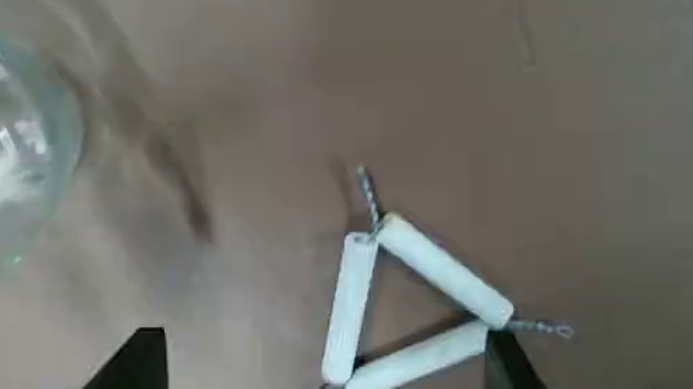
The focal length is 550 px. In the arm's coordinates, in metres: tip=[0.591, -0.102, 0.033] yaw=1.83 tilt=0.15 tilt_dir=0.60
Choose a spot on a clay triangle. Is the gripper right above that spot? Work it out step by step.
Clay triangle: pixel (405, 308)
Spot straight below the gripper: (330, 278)
Error right in the image ≈ 0.026 m
Error up in the image ≈ -0.013 m
Image right, in the arm's axes = (cos(yaw), sin(yaw)) = (cos(1.83), sin(1.83)) = (-0.256, 0.967)
Image up, in the arm's axes = (-sin(yaw), cos(yaw)) = (-0.967, -0.256)
Move = error right × image right + error up × image up = 0.026 × (-0.256, 0.967) + (-0.013) × (-0.967, -0.256) = (0.006, 0.028) m
New position = tip + move = (0.591, -0.102) + (0.006, 0.028) = (0.597, -0.074) m
Length of the move = √(0.006² + 0.028²) = 0.029 m
Lined up (within 0.02 m)? 0.029 ≥ 0.02, so no
